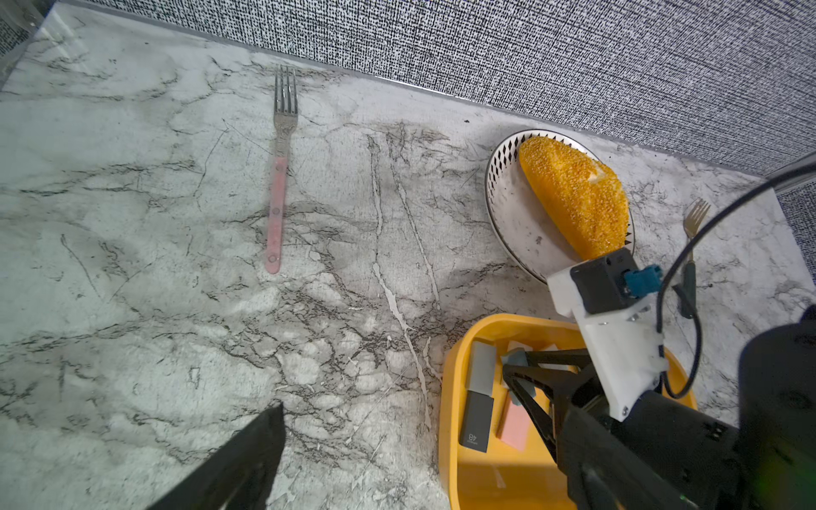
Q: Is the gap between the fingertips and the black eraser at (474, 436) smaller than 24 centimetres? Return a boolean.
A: True
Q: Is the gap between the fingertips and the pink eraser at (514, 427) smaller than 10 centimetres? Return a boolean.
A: False
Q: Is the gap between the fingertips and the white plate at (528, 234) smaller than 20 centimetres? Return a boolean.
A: False
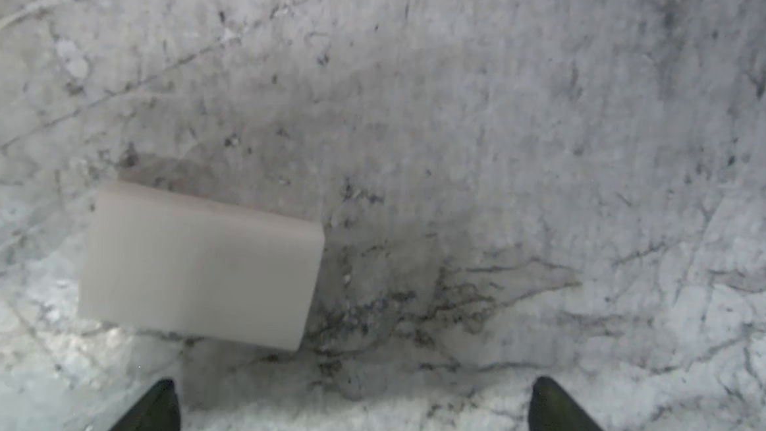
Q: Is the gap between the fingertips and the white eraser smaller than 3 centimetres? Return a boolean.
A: False
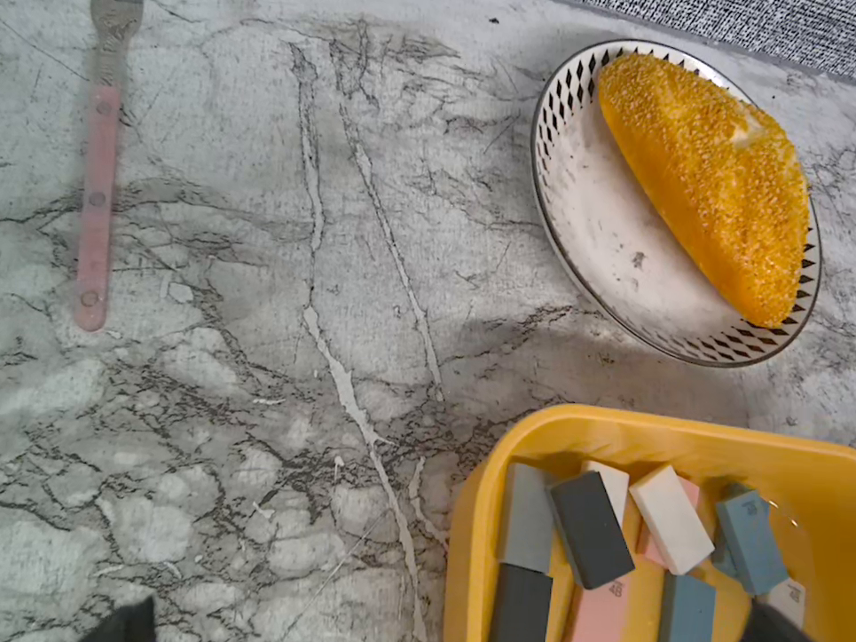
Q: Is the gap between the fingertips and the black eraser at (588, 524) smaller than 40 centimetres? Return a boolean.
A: True
